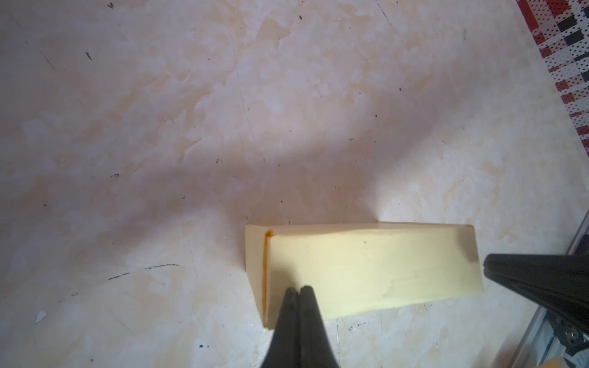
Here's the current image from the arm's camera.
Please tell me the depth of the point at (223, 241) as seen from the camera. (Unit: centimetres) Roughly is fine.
19cm
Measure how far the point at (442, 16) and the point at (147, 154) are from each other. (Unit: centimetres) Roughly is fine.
44cm
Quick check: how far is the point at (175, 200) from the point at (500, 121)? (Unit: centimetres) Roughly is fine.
48cm
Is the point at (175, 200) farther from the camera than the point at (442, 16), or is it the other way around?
The point at (442, 16)
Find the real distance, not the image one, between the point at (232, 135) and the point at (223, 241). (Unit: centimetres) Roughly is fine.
9cm
